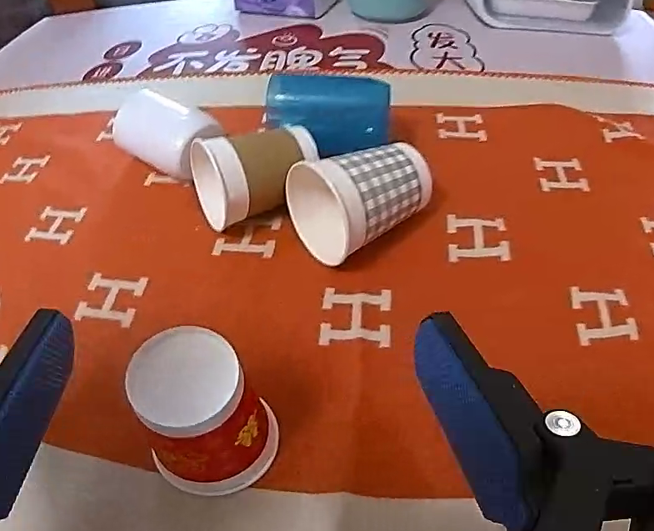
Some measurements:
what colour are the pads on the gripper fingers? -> dark blue
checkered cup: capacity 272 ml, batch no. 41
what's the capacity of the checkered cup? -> 272 ml
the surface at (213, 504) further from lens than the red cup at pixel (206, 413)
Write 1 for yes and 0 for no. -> 1
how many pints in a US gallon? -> 8 pints
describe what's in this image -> Several cups lie on their sides on an orange cloth with a pale H pattern, with a red cup upside down nearer the camera between two blue-padded gripper fingers.
